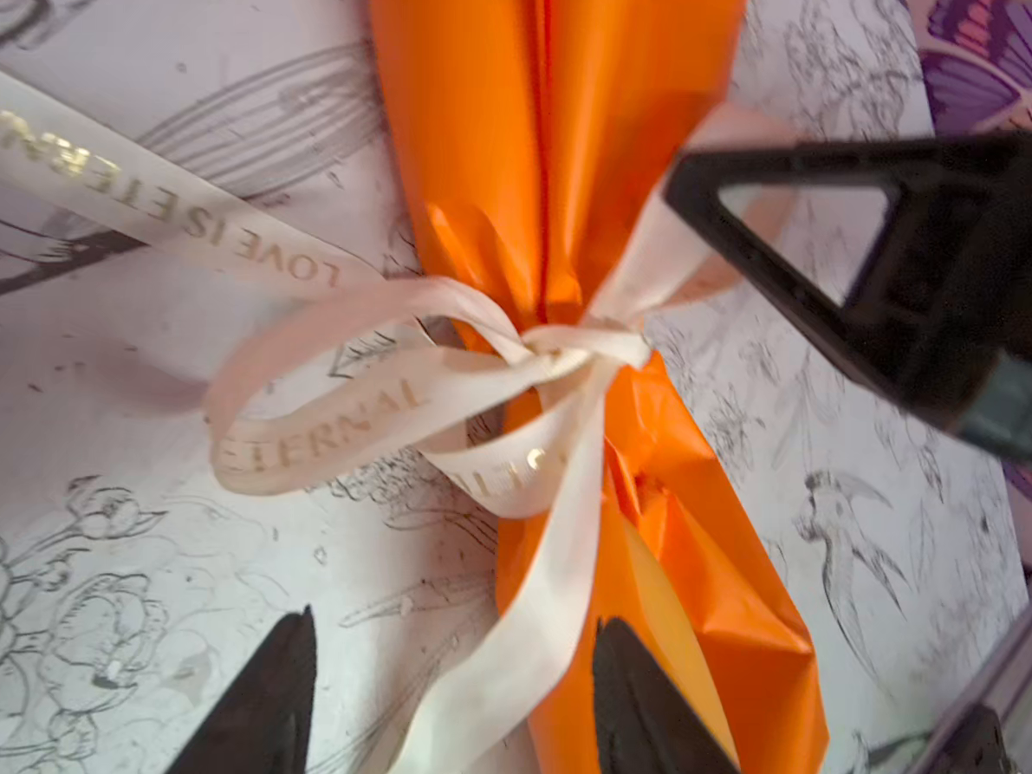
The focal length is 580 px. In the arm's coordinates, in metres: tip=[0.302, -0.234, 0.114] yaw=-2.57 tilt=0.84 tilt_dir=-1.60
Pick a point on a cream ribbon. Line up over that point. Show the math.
Cream ribbon: at (25, 137)
Where the gripper would land: (264, 553)
Offset right in the picture ≈ -0.072 m
Offset up in the picture ≈ 0.109 m
Picture right, in the arm's axes = (cos(yaw), sin(yaw)) = (cos(-2.57), sin(-2.57)) = (-0.841, -0.541)
Picture up, in the arm's axes = (-sin(yaw), cos(yaw)) = (0.541, -0.841)
Move = offset right · picture right + offset up · picture up = -0.072 · (-0.841, -0.541) + 0.109 · (0.541, -0.841) = (0.120, -0.053) m
New position = tip + move = (0.302, -0.234) + (0.120, -0.053) = (0.422, -0.287) m
Length of the move = √(0.120² + (-0.053)²) = 0.131 m
Lined up before the move (within 0.02 m)? 0.131 ≥ 0.02, so no
